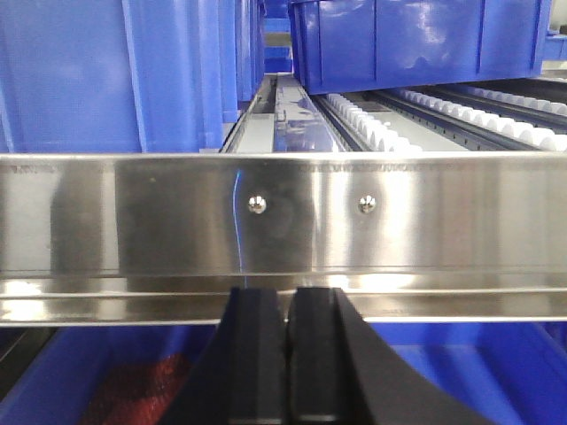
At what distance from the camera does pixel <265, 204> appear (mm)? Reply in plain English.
Approximately 229 millimeters.
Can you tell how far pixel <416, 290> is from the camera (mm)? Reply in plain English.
Approximately 246 millimeters.
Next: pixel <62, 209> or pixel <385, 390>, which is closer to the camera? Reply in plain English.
The closer one is pixel <385, 390>.
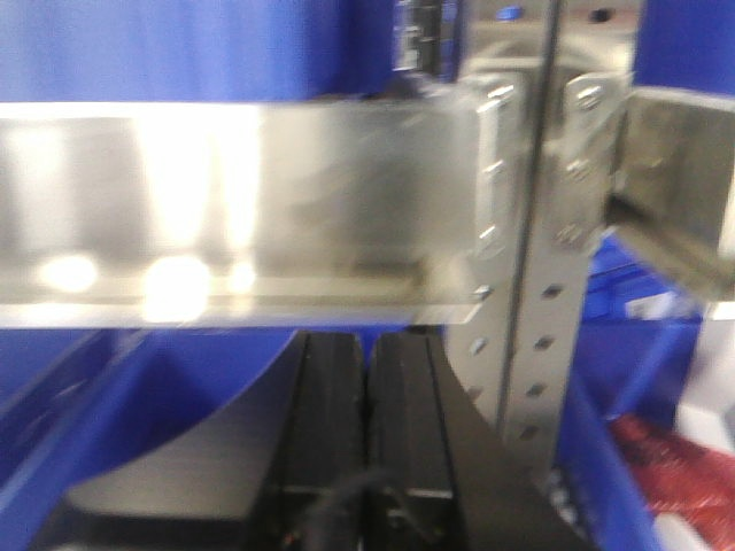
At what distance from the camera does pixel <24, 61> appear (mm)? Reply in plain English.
Approximately 274 millimeters.
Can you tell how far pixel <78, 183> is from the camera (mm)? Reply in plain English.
Approximately 265 millimeters.
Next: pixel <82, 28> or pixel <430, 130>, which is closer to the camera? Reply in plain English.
The closer one is pixel <430, 130>.
